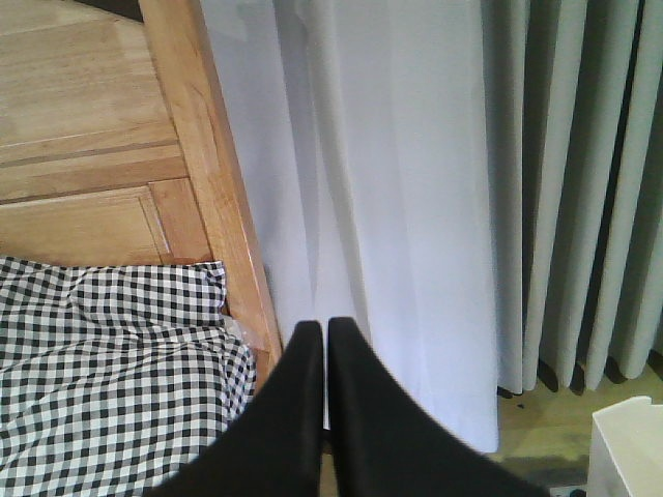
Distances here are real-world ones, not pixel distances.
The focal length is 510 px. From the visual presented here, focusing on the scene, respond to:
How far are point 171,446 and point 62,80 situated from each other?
1.631 ft

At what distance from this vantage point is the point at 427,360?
981mm

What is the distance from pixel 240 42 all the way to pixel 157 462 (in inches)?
23.48

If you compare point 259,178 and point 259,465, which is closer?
point 259,465

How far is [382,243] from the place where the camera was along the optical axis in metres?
0.87

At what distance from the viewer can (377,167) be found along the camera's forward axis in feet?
2.73

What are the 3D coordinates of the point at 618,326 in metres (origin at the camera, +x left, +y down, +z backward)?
(-0.681, 0.229, -1.186)

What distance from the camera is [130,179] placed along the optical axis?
76.4cm

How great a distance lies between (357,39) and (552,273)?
2.268 ft

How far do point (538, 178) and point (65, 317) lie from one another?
2.734ft

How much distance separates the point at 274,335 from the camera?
918 millimetres

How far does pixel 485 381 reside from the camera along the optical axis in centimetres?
99.1

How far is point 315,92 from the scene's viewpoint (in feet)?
2.63

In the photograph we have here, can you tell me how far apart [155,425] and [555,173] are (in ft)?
2.58

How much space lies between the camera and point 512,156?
92.4cm

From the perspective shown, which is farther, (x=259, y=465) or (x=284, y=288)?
(x=284, y=288)

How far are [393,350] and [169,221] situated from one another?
460mm

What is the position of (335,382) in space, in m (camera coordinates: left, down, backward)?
(-0.003, 0.029, -0.096)

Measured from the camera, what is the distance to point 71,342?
744 mm

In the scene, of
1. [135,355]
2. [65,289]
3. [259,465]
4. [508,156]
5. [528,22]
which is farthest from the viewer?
[508,156]

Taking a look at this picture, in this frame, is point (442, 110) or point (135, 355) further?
point (442, 110)

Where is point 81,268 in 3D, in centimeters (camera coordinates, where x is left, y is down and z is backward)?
(38.3, 6.7, -82.6)

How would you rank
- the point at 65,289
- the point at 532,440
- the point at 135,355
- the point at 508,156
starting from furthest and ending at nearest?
the point at 532,440 > the point at 508,156 > the point at 65,289 > the point at 135,355
